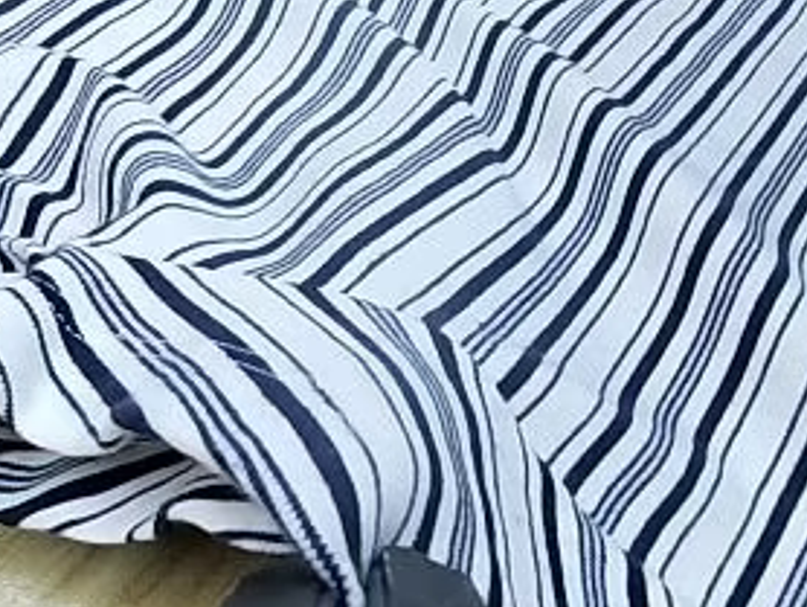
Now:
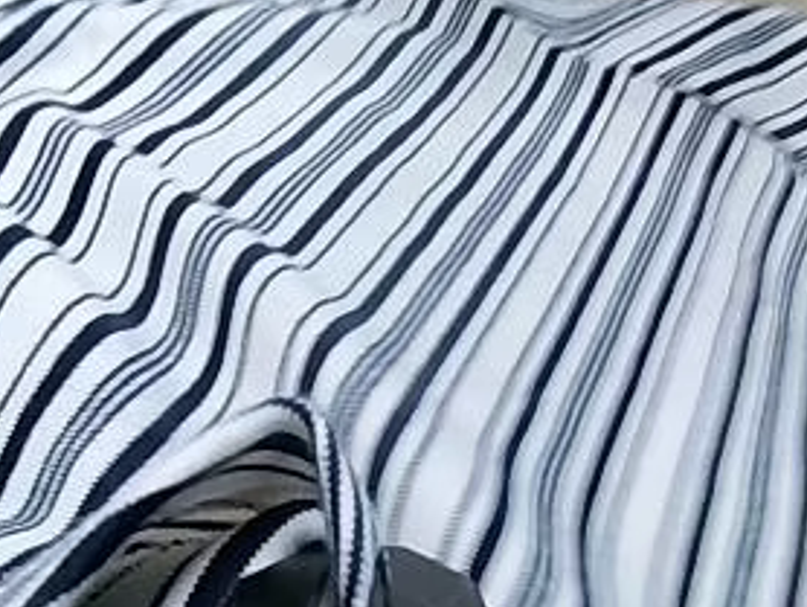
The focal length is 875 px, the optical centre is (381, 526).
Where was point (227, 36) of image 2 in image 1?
out of view
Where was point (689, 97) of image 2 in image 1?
out of view
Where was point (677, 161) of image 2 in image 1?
out of view
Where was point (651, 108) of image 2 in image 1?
out of view
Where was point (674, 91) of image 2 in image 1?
out of view
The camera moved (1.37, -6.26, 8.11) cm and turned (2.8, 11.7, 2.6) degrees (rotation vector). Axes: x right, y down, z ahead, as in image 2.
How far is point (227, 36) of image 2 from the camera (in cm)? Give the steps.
Match in image 1: out of view, so can't triangulate
Estimated depth ≈ 20.2 cm
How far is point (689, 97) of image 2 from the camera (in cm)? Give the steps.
Match in image 1: out of view, so can't triangulate
Estimated depth ≈ 24.2 cm
